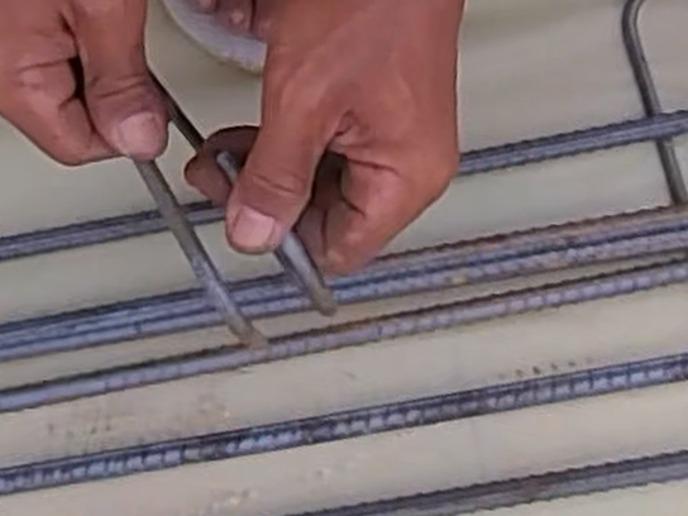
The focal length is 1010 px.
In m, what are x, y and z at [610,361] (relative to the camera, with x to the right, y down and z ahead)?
(0.127, 0.048, 0.492)

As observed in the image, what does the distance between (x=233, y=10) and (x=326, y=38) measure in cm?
18.8

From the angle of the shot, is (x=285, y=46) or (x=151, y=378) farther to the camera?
(x=151, y=378)

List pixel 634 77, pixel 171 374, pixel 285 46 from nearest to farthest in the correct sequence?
pixel 285 46 → pixel 171 374 → pixel 634 77

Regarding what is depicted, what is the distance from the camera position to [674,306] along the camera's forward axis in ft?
1.62

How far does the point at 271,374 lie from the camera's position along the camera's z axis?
48.7 centimetres

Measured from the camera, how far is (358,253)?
33.8cm

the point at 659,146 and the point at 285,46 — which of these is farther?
the point at 659,146

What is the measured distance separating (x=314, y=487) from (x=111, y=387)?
105 millimetres

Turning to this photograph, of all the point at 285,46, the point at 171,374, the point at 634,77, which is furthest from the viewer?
the point at 634,77

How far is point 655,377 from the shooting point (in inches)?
18.71

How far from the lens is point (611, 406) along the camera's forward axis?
492 millimetres

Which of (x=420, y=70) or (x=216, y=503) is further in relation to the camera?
(x=216, y=503)

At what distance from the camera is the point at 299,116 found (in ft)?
1.04

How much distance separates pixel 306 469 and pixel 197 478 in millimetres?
52

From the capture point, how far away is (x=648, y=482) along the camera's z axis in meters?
0.47

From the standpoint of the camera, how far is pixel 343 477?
0.48m

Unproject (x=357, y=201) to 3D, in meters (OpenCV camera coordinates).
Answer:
(0.004, -0.019, 0.333)

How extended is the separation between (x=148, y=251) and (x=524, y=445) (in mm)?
199

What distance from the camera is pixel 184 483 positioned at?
1.604ft

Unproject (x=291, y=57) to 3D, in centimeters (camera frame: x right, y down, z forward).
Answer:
(-1.7, -6.4, 31.6)

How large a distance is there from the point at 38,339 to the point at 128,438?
6.4cm

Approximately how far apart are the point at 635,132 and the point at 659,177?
2.9 centimetres
